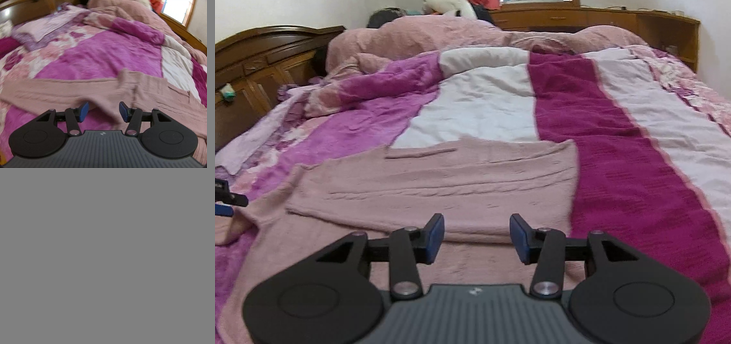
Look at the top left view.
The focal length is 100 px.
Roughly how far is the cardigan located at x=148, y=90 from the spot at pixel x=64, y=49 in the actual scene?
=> 36.7 cm
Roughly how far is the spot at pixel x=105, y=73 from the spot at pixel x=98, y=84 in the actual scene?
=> 5.7 cm
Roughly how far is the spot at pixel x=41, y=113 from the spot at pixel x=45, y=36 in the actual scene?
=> 41.9 cm
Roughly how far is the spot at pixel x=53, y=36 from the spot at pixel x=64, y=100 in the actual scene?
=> 39.9 cm
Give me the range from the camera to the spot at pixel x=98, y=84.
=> 27.3 cm
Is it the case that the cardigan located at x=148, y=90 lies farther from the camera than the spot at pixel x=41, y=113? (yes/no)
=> yes
